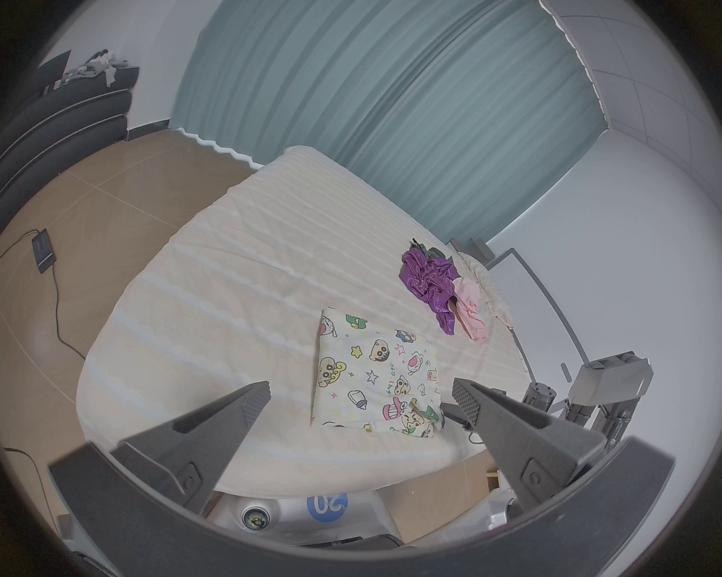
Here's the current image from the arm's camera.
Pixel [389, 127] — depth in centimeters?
116.8
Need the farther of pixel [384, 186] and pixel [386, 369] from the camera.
pixel [384, 186]
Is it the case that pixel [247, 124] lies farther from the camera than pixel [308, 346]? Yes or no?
Yes.
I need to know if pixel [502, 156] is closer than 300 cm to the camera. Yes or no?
Yes.
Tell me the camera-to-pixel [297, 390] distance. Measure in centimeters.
25.3
